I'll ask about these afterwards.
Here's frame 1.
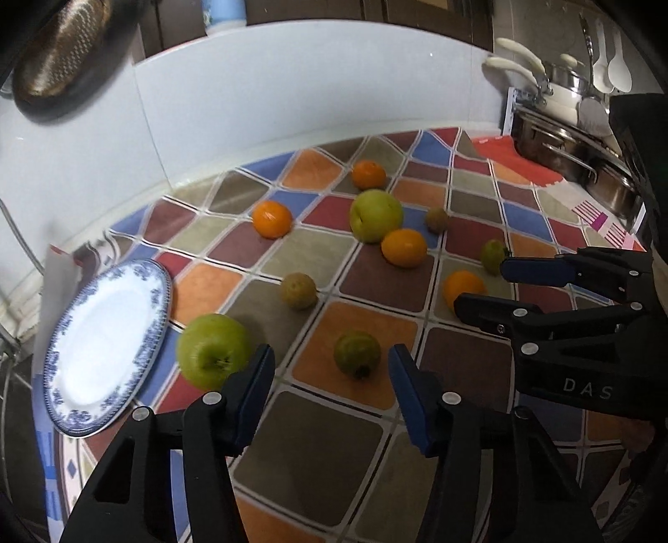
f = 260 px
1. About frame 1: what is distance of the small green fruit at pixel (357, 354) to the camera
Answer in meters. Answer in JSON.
{"answer_m": 0.141}
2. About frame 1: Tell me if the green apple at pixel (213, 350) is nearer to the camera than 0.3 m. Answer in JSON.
{"answer": true}
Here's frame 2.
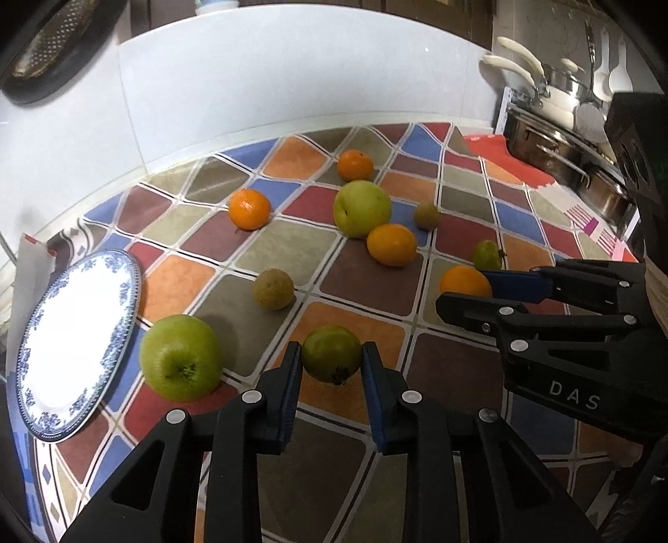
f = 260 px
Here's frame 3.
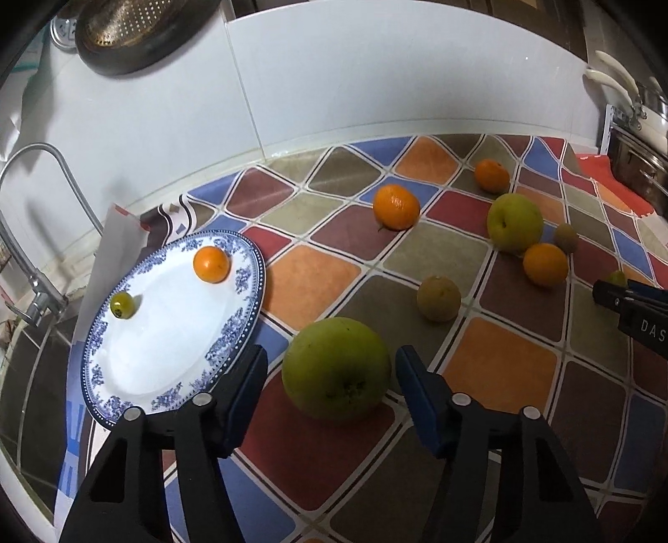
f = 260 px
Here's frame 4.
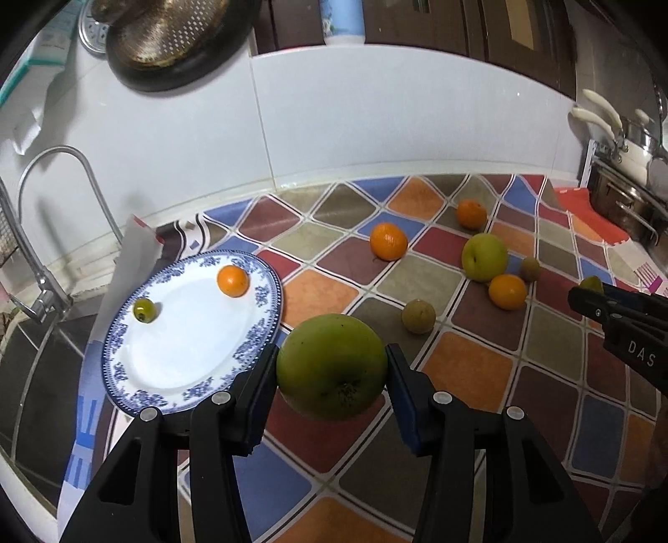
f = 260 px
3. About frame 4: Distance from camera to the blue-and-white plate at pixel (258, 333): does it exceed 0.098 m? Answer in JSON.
{"answer": true}
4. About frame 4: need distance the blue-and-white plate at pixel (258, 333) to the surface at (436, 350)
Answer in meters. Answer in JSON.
{"answer_m": 0.144}
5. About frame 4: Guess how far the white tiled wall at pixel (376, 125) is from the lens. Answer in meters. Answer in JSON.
{"answer_m": 0.316}
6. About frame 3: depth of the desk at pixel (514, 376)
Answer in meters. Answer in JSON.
{"answer_m": 0.112}
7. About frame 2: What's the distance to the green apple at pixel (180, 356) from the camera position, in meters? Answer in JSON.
{"answer_m": 0.108}
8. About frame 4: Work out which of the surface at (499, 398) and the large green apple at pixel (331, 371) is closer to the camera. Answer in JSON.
{"answer": "large green apple at pixel (331, 371)"}
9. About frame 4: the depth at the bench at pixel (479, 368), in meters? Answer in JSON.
{"answer_m": 0.167}
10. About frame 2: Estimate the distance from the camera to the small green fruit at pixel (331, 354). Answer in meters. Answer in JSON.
{"answer_m": 0.110}
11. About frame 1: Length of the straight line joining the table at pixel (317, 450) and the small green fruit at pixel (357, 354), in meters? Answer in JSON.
{"answer_m": 0.062}
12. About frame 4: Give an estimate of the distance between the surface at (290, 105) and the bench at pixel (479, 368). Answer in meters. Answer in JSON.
{"answer_m": 0.367}
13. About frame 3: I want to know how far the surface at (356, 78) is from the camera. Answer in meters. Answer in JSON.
{"answer_m": 0.241}
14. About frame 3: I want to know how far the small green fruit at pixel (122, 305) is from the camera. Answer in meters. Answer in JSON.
{"answer_m": 0.192}
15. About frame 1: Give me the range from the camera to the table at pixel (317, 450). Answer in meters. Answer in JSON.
{"answer_m": 0.124}
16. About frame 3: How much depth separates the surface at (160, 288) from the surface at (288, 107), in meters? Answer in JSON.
{"answer_m": 0.040}
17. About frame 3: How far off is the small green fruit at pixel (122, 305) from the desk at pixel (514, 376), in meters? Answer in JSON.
{"answer_m": 0.323}
